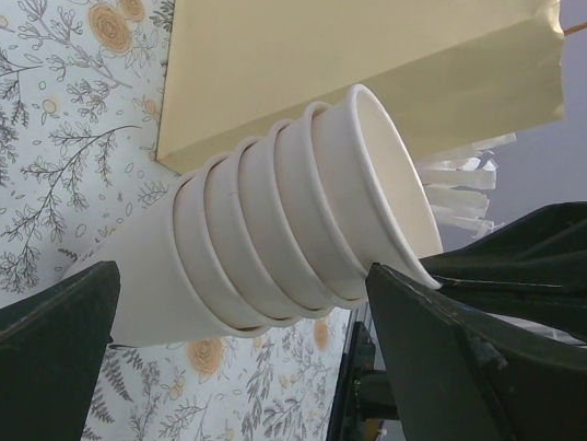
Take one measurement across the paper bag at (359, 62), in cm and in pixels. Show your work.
Real size ≈ 28.3 cm
Edges: (169, 62), (559, 62)
Apparent size = 559 - 169 = 390 px
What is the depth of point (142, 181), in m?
0.331
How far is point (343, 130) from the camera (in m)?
0.144
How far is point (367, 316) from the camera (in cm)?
67.8
